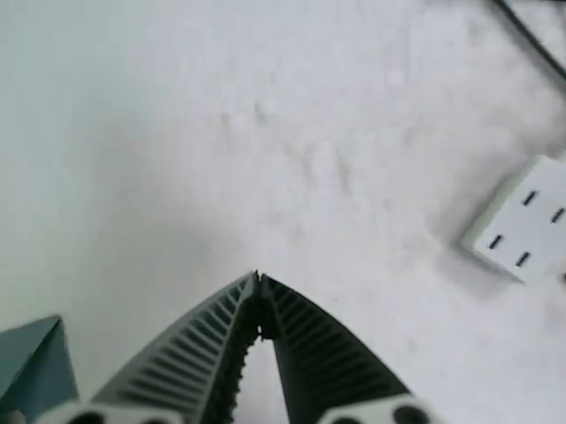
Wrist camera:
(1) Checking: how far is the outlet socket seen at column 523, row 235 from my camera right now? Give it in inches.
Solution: 6.8 in
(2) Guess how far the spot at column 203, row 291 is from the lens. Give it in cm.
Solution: 21.7 cm
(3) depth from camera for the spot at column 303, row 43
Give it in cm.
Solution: 21.0 cm
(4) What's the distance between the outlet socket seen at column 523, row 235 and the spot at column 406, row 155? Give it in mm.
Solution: 61 mm
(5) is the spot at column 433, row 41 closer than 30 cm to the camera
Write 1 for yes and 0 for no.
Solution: 1
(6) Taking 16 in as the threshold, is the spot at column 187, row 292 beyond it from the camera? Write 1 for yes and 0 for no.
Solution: 0
